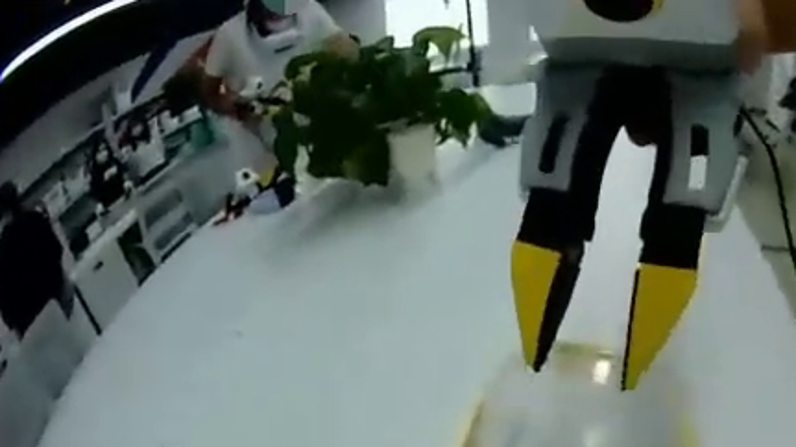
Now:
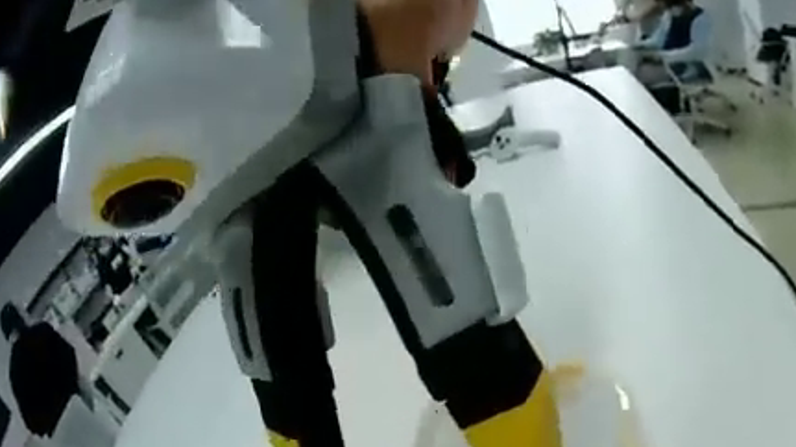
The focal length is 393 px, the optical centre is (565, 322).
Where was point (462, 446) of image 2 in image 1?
[492, 412]
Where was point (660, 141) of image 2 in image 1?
hidden
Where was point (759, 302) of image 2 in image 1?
[771, 329]
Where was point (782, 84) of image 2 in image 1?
out of view
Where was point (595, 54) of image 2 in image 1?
hidden
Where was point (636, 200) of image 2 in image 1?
hidden
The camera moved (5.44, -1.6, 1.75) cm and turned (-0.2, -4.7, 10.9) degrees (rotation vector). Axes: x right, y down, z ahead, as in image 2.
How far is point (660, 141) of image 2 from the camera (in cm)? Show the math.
Match in image 1: hidden, so can't triangulate
Depth by eye ≈ 59.3 cm
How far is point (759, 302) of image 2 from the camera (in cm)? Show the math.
Match in image 1: (771, 329)
Lens distortion: too large to triangulate
Depth by eye ≈ 29.1 cm
